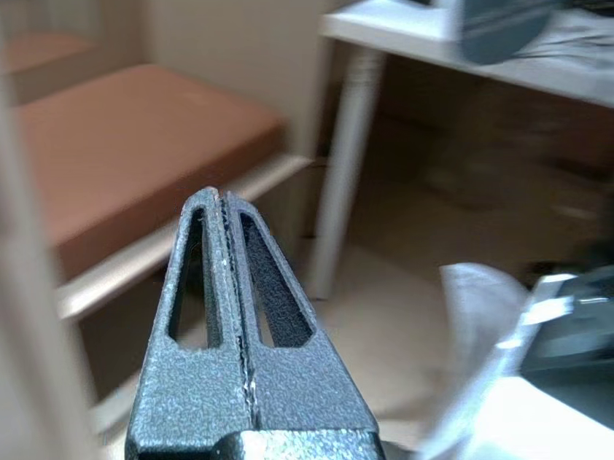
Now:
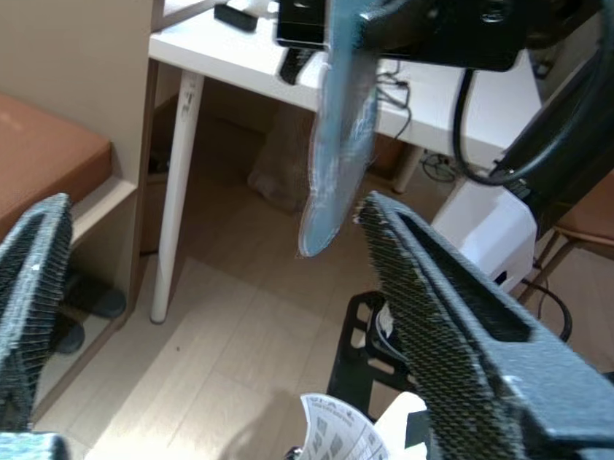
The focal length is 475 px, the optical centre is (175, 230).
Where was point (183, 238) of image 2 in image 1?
[348, 226]
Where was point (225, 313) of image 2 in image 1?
[388, 301]
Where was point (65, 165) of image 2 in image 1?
[240, 137]
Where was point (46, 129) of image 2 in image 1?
[227, 107]
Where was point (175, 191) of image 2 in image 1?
[342, 166]
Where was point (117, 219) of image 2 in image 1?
[284, 194]
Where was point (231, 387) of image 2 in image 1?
[388, 370]
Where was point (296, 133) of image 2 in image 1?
[482, 122]
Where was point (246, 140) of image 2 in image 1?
[425, 136]
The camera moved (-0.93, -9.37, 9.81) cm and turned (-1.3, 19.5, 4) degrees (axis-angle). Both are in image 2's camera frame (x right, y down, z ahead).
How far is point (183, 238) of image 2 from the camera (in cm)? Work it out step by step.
Same point in image 1: (348, 226)
Lens distortion: small
Corrected for the turn = (348, 226) rotated by (1.3, -19.5, -4) degrees = (178, 210)
Parallax in y = 210 − 238 = -28 px
Pixels from centre = 210 − 230 = -20 px
Depth = (focal length × move down − pixels from centre × move ahead) ÷ parallax = (475 × (-9.37) − (-20) × 9.81) ÷ (-28) = (-4450.75 − (-196.2)) ÷ (-28) = -4254.55 ÷ (-28) = 151.9 cm
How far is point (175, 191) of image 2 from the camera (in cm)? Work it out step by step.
Same point in image 1: (342, 166)
Lens distortion: small
Corrected for the turn = (342, 166) rotated by (1.3, -19.5, -4) degrees = (169, 153)
Parallax in y = 153 − 191 = -38 px
Pixels from centre = 153 − 230 = -77 px
Depth = (focal length × move down − pixels from centre × move ahead) ÷ parallax = (475 × (-9.37) − (-77) × 9.81) ÷ (-38) = (-4450.75 − (-755.37)) ÷ (-38) = -3695.38 ÷ (-38) = 97.2 cm
